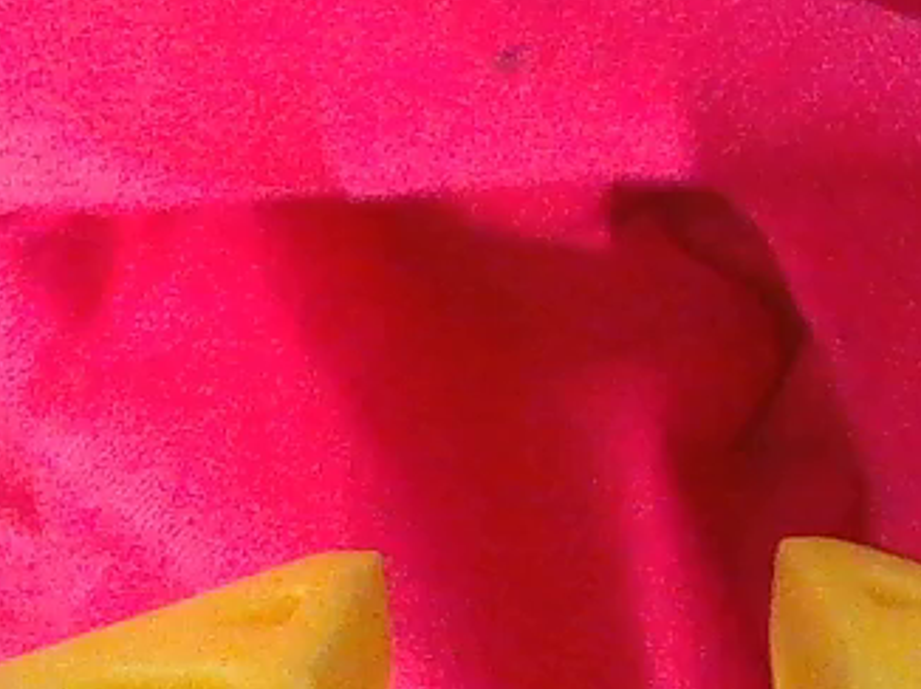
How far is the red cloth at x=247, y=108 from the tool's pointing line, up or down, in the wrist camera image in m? In the gripper's own frame, the red cloth at x=247, y=108's up/down displacement from the approach line is 0.035 meters up.
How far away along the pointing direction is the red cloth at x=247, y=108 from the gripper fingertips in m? Only counting the approach direction, the red cloth at x=247, y=108 is forward of the fingertip plane by 0.025 meters.
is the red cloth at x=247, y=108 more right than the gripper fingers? Nope
